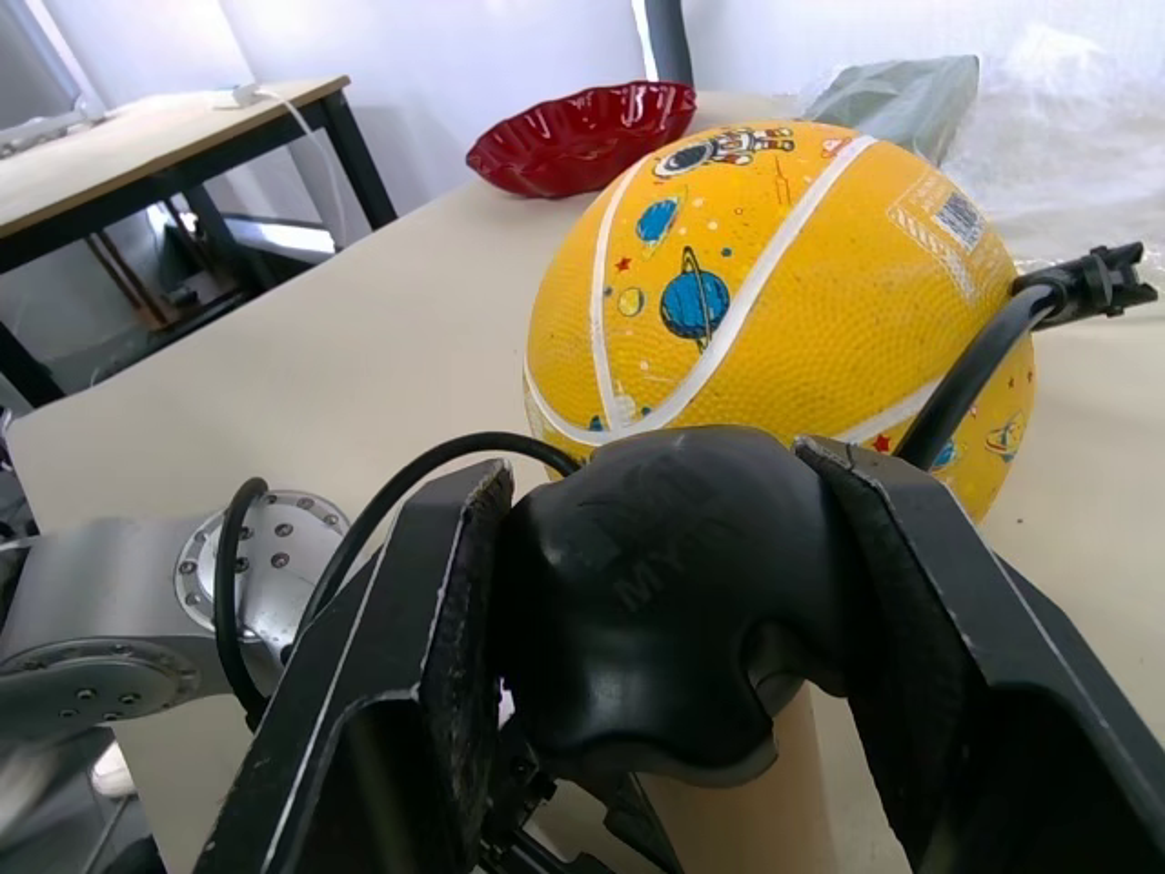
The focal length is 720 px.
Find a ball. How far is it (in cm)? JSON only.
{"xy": [783, 277], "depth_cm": 20.2}
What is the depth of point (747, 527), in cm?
7.3
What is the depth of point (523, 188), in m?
0.73
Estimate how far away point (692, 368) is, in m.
0.21
